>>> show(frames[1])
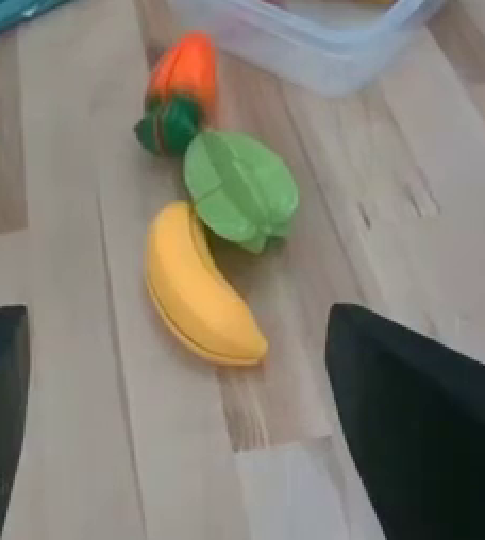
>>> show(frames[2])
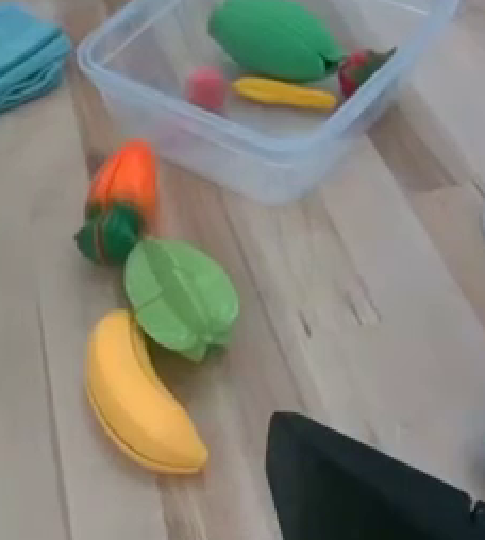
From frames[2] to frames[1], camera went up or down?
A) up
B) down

B

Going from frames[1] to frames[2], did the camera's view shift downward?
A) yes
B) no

B

